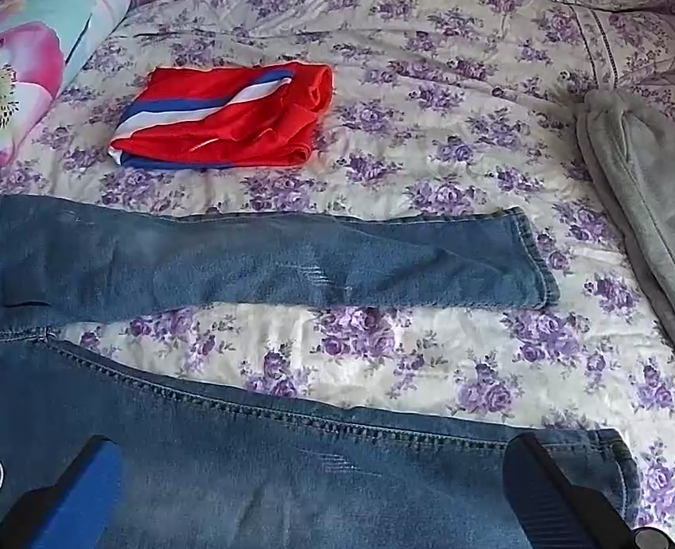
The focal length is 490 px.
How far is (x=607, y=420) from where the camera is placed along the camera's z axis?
1.074ft

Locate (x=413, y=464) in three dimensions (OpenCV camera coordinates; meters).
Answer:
(0.051, 0.123, 0.300)

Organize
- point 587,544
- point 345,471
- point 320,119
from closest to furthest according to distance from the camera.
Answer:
1. point 587,544
2. point 345,471
3. point 320,119

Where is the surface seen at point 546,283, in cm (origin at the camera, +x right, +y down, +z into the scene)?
(17.2, 0.6, 37.6)

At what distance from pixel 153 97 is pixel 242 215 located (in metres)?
0.211

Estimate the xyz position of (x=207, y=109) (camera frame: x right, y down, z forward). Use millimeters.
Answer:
(-142, -185, 508)

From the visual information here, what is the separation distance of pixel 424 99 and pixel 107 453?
0.561 m

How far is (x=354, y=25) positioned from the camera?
596mm

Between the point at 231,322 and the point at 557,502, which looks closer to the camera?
the point at 557,502

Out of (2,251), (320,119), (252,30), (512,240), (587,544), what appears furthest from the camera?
(252,30)

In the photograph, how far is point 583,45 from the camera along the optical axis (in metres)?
0.569

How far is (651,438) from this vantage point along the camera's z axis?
315 mm

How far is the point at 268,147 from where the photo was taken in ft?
1.536

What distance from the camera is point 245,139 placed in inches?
18.85

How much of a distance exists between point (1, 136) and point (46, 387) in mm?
320

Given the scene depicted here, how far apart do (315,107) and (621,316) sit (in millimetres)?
381

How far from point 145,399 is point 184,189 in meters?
0.226

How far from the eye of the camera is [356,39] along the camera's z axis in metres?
0.615

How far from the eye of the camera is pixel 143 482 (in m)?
0.276

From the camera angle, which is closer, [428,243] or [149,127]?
[428,243]

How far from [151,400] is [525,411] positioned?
0.891 ft

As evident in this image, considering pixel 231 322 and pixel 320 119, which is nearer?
pixel 231 322

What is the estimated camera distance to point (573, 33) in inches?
22.59
